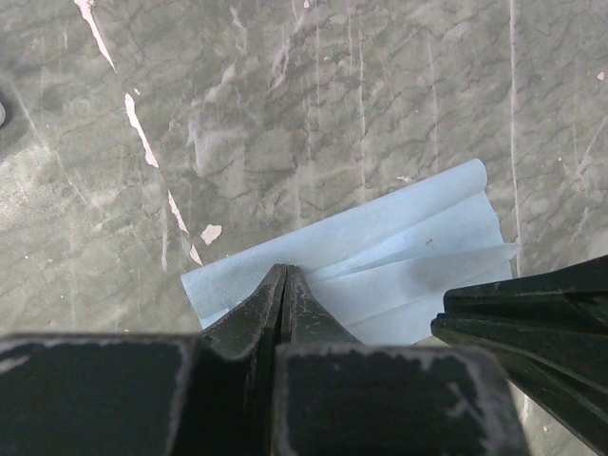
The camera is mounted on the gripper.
The camera's distance to the surface at (592,274) is greater than its distance to the surface at (40,351) by 6 cm.
The camera's distance to the surface at (523,241) is greater than its distance to the surface at (121,204) by 3 cm.
The 3D distance between the surface at (523,241) and the surface at (121,204) comes to 18 cm.
The surface at (252,197) lies at roughly 15 cm from the camera.
